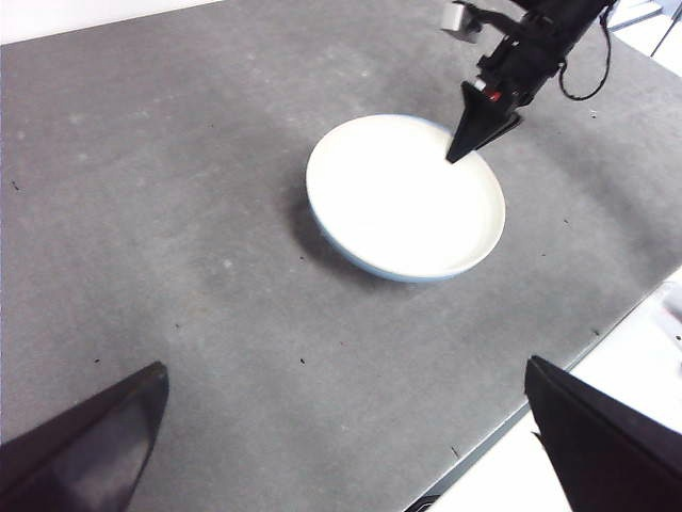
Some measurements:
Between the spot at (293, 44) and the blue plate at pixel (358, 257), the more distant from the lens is the spot at (293, 44).
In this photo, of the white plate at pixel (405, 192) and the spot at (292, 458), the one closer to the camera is the spot at (292, 458).
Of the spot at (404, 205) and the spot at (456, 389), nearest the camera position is the spot at (456, 389).
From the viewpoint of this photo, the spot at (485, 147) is 27.1 inches away.
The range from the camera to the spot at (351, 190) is 21.1 inches.
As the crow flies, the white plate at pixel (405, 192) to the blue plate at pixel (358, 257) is 4.5 inches.
